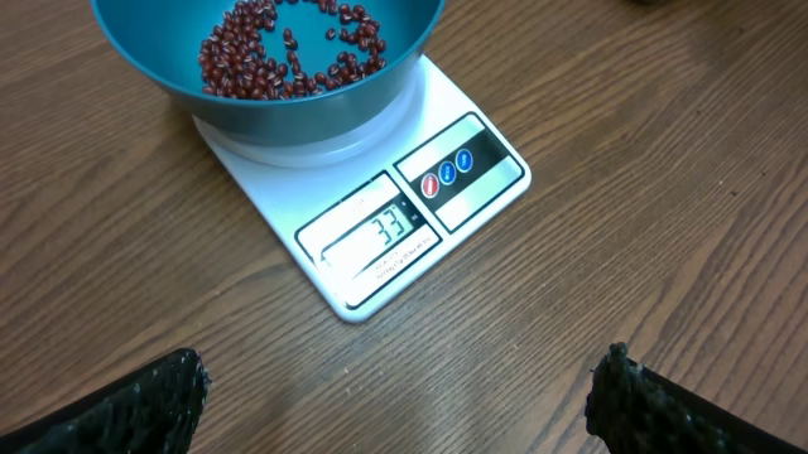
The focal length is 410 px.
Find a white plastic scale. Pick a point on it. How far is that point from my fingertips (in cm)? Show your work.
Where the fingertips would meet: pixel (401, 373), depth ≈ 9.5 cm
White plastic scale: pixel (371, 199), depth ≈ 24.2 cm
Ahead = object depth - fingertip depth = 24.2 - 9.5 = 14.7 cm
Right of the fingertips ≈ -1.9 cm
Down from the fingertips ≈ -5.1 cm
Total distance = √(ahead² + right² + down²) = √(14.7² + (-1.9)² + (-5.1)²) = 15.7 cm
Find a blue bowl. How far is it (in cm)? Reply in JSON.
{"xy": [155, 29], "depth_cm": 21.4}
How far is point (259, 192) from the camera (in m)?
0.238
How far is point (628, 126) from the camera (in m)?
0.300
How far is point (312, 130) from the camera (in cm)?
20.2
